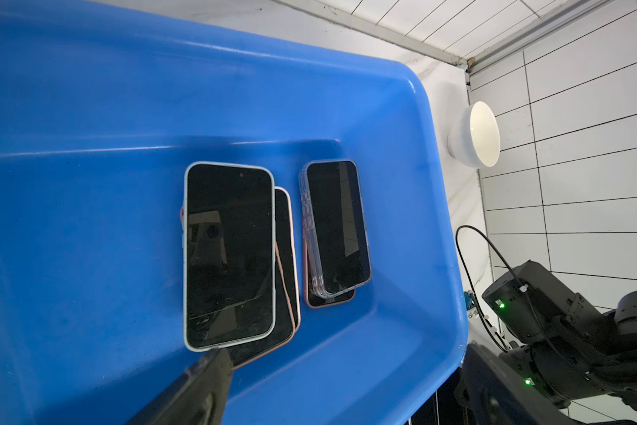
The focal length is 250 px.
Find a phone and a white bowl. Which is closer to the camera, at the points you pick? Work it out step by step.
Phone: pixel (229, 199), depth ≈ 22.9 cm
White bowl: pixel (474, 136), depth ≈ 48.5 cm
Comparison: 22.9 < 48.5
Closer: phone
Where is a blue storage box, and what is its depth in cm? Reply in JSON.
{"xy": [114, 94], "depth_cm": 15.3}
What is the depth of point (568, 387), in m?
0.225
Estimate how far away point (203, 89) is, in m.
0.173
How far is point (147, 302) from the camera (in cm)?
21.8
